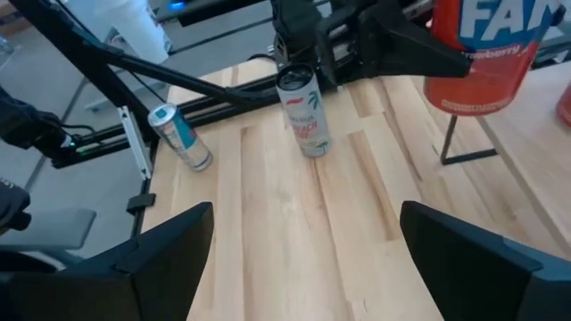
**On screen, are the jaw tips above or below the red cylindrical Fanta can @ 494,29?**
below

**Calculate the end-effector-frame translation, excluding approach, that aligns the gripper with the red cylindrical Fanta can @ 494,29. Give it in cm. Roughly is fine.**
11 cm right and 7 cm up

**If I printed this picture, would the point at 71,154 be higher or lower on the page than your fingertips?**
higher

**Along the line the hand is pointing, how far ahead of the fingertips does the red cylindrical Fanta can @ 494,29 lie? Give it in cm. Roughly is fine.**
9 cm

